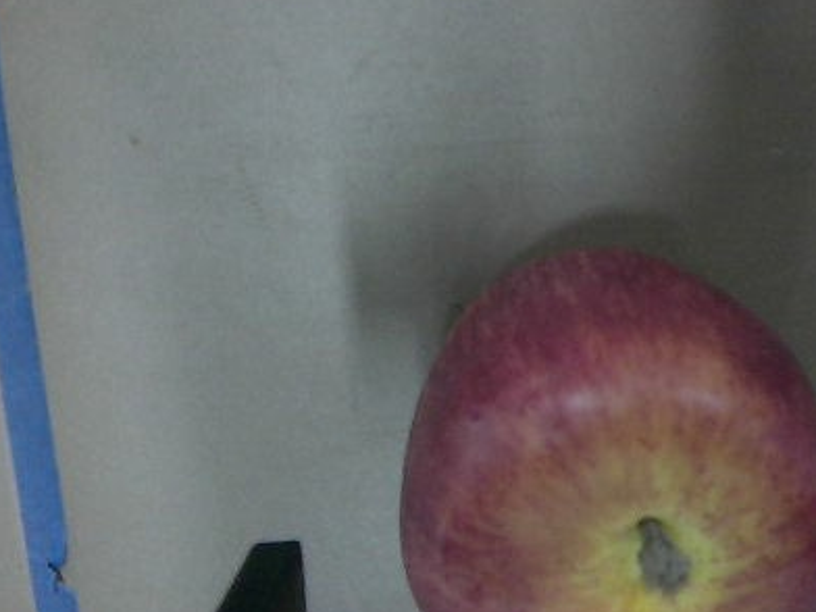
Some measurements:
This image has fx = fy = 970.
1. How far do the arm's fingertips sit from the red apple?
around 1 inch
